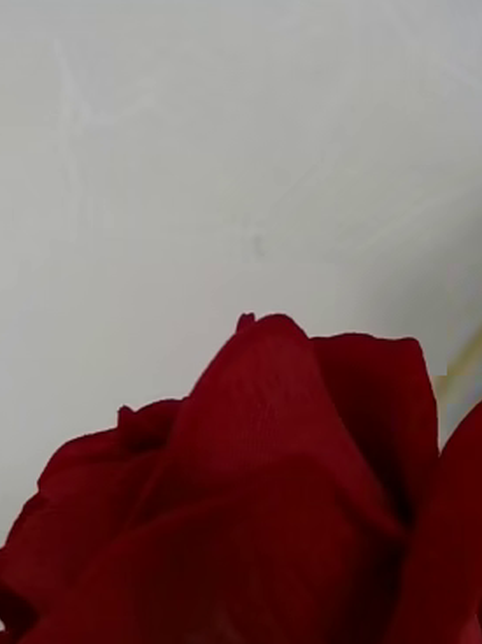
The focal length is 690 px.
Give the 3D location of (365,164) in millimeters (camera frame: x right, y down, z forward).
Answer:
(44, -55, 244)

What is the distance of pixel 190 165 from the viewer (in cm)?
23.5

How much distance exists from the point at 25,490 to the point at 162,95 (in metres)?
0.141

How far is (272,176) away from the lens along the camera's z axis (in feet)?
0.786

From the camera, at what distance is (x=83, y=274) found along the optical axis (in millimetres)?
234

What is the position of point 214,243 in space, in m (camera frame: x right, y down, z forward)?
(-0.009, -0.027, 0.240)

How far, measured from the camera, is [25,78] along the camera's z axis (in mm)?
224

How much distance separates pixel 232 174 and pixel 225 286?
38 millimetres

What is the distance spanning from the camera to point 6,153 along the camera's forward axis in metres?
0.226

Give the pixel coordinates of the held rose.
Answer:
(274, 622)

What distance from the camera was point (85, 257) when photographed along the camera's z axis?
0.768 feet

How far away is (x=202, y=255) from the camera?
0.239 meters

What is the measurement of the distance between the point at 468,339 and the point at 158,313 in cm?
11.7

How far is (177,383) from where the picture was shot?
244 mm

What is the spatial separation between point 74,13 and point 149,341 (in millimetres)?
105
